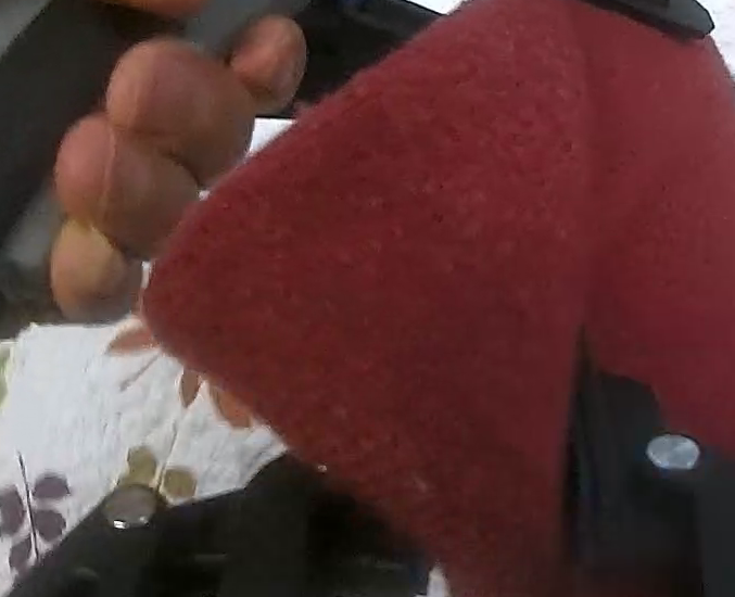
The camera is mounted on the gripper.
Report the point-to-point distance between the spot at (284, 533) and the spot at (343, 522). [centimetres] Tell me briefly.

Somewhere around 1.0 cm.

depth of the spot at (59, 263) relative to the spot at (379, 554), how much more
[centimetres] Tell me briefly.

My estimate is 3.6 cm.

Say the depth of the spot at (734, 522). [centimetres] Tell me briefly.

It's 6.5 cm away.

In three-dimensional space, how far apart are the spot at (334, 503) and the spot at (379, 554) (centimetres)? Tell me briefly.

Somewhere around 0.9 cm.

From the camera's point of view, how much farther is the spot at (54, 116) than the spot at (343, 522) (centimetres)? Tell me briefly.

Just about 3.5 cm.

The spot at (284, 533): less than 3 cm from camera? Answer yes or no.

No

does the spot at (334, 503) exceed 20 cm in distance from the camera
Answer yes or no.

No

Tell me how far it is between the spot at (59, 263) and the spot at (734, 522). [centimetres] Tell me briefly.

I'd say 11.5 cm.

